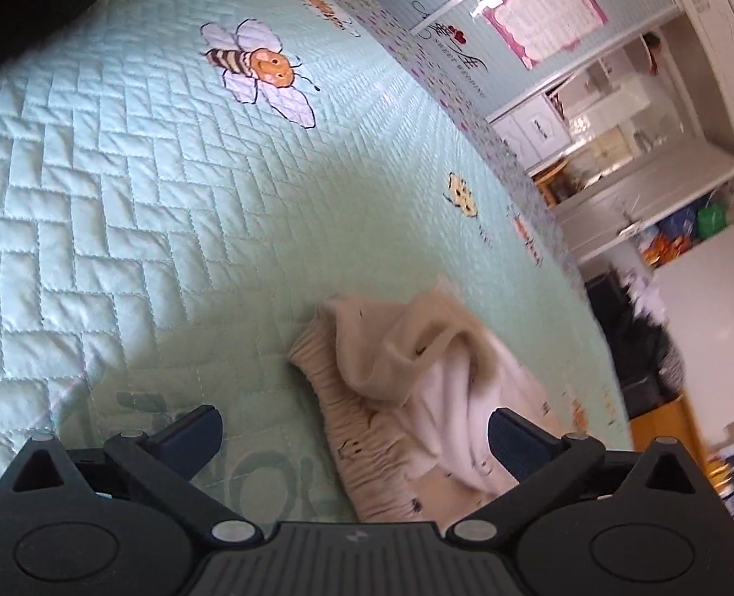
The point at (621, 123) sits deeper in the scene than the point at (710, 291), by 81.9 cm.
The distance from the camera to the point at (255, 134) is 25.0 cm.
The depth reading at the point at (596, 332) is 102.6 cm.
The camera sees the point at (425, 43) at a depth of 201.1 cm.
